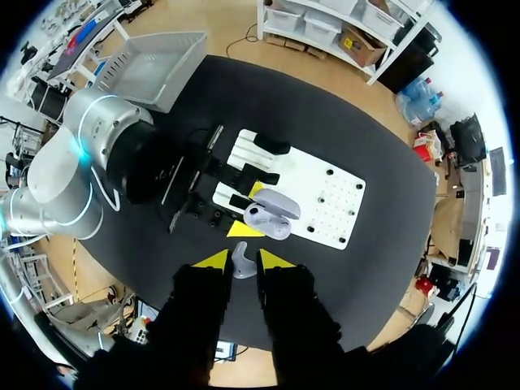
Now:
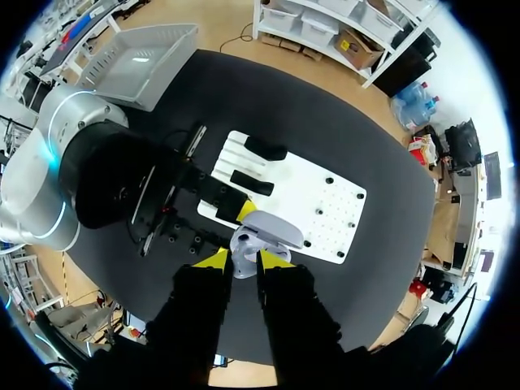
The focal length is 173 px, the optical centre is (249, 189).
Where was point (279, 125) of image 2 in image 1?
[283, 124]
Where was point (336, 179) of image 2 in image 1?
[336, 171]
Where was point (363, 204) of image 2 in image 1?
[362, 194]
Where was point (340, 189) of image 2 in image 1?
[340, 180]
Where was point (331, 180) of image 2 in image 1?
[332, 172]
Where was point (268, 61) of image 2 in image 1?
[274, 61]
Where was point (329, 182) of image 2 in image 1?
[330, 173]
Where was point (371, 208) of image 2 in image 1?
[371, 198]
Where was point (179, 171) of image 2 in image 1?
[204, 160]
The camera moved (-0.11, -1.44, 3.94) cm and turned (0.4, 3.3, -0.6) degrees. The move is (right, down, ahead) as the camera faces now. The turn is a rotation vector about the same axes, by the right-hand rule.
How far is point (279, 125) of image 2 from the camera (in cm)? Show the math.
Match in image 1: (283, 124)
Lens distortion: small
Without the rotation = (283, 124) rotated by (-0.4, -3.3, 0.6) degrees = (273, 126)
Disparity in x = 273 − 279 = -6 px, too small to triangulate
Depth ≈ 30.5 cm
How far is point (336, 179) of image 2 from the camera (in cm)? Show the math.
Match in image 1: (336, 171)
Lens distortion: too large to triangulate
Depth ≈ 29.6 cm
